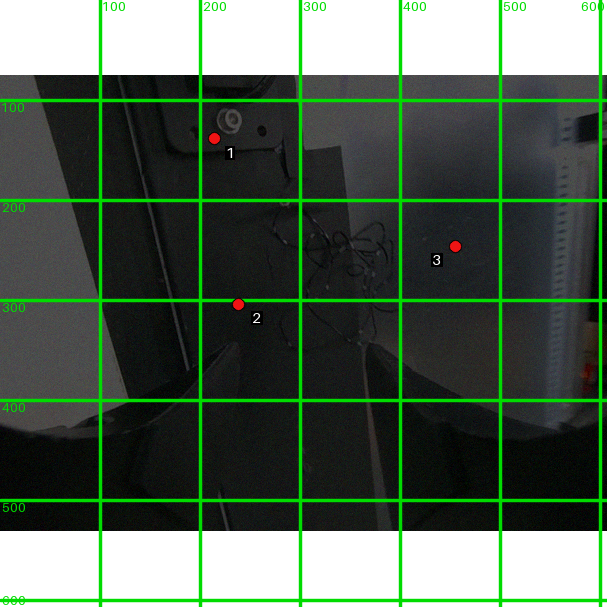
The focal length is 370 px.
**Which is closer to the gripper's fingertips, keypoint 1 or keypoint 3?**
Keypoint 1 is nearest.

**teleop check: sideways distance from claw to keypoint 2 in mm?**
Best guess: 39 millimeters left.

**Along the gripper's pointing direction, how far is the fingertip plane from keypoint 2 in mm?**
Still 64 millimeters.

